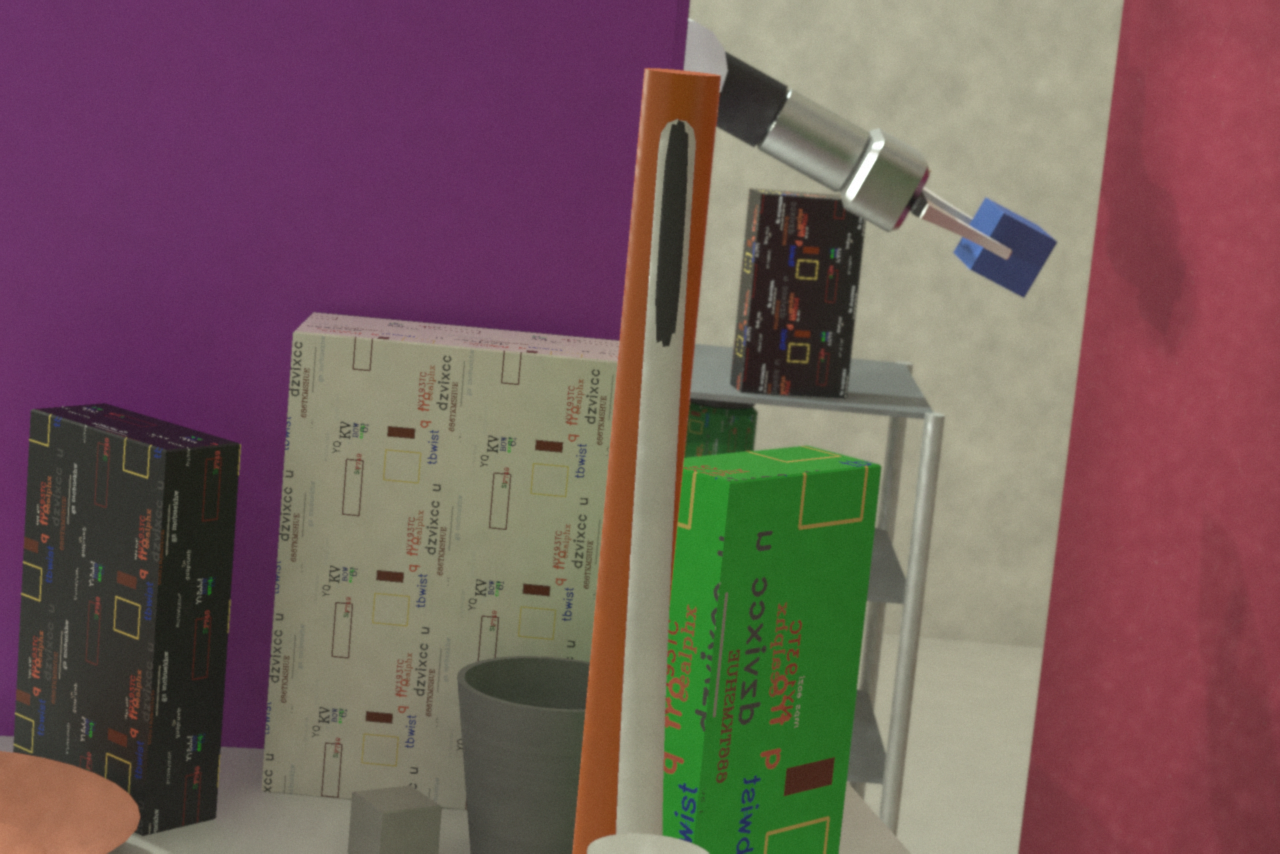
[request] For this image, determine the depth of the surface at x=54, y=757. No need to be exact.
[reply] approx. 110 centimetres
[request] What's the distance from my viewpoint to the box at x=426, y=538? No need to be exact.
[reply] approx. 111 centimetres
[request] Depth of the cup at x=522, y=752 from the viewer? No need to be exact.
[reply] approx. 103 centimetres
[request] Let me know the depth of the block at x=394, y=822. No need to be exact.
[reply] approx. 104 centimetres
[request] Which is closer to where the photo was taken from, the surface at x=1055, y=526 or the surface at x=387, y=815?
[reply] the surface at x=387, y=815
